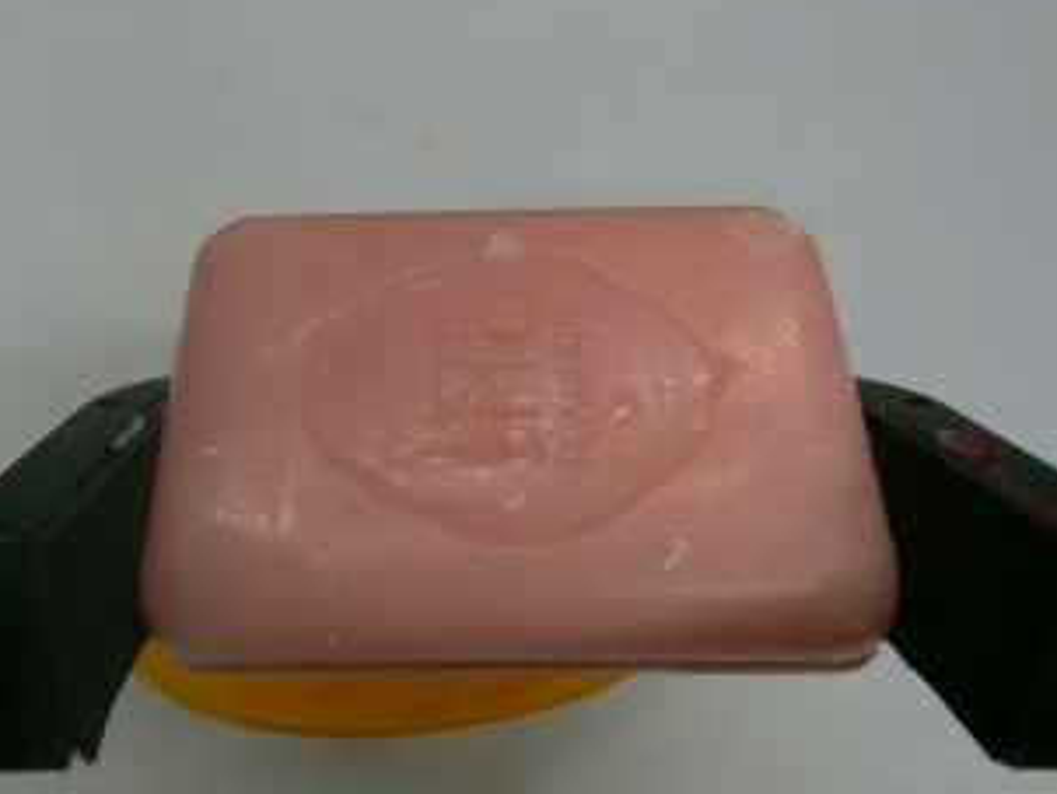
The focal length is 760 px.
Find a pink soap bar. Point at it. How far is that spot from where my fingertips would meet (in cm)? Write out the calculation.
Where the fingertips would meet: pixel (492, 425), depth: about 11.4 cm
Pink soap bar: pixel (516, 466), depth: about 7.2 cm
Forward = object depth - fingertip depth = 7.2 - 11.4 = -4.2 cm
Right of the fingertips: about -0.1 cm
Down from the fingertips: about 0.1 cm
Straight-line distance = sqrt(forward^2 + right^2 + down^2) = sqrt((-4.2)^2 + (-0.1)^2 + 0.1^2) = 4.2 cm
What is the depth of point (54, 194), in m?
0.20
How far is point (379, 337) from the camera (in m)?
0.08
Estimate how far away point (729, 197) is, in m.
0.23
